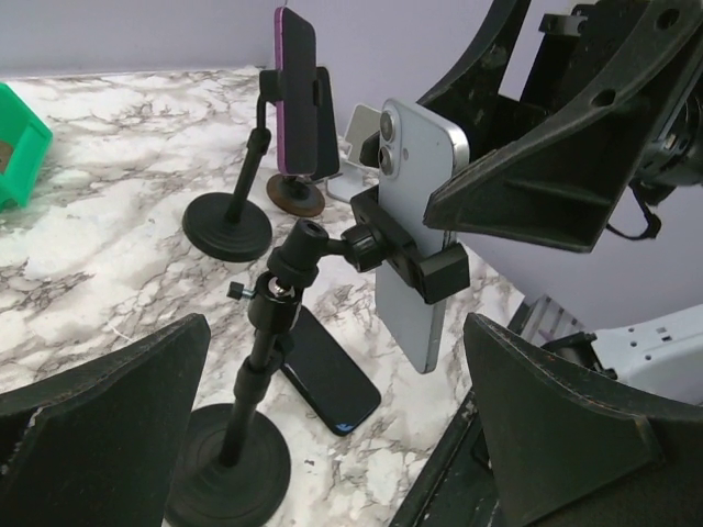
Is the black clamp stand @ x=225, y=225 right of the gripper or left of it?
left
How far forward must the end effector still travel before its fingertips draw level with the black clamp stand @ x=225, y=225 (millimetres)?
302 millimetres
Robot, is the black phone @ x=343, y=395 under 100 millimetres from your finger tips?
no
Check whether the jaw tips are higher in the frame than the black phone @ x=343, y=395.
yes
